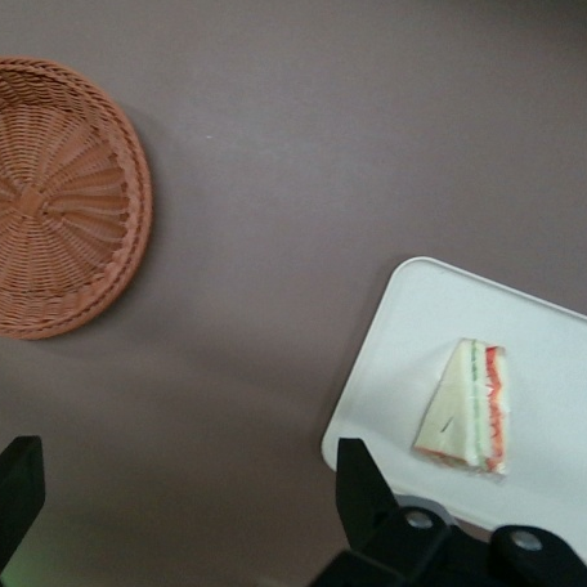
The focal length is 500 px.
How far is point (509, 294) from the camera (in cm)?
54.6
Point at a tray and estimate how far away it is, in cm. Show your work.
Position in the image: (572, 480)
Edge pixels: (471, 521), (554, 305)
Apparent span = √((554 - 471)² + (521 - 305)²) = 231 px
True span ≈ 26.6 cm
Depth = focal length × true span / apparent span = 500 × 26.6 / 231 = 57.6 cm
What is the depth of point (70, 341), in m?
0.594
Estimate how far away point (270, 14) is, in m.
0.536
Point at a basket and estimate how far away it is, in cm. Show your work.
Position in the image: (19, 180)
Edge pixels: (19, 58), (19, 337)
Apparent span = 337 - 58 = 279 px
True span ≈ 28.9 cm
Depth = focal length × true span / apparent span = 500 × 28.9 / 279 = 51.8 cm
